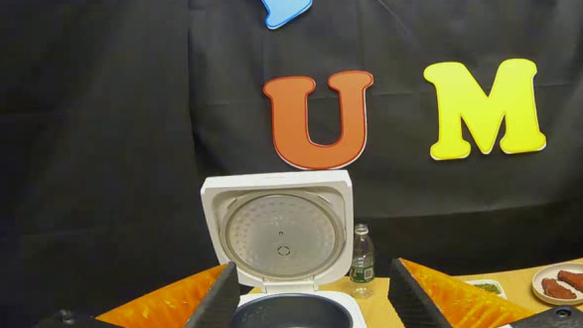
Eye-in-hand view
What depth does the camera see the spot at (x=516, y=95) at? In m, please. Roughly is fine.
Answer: 0.66
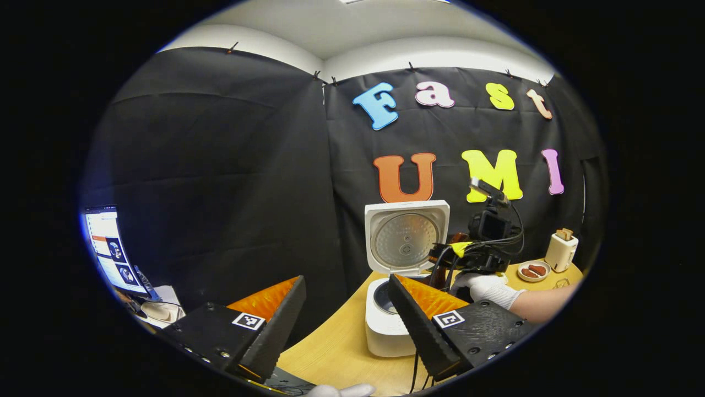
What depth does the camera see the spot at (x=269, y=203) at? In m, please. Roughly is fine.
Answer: 0.65
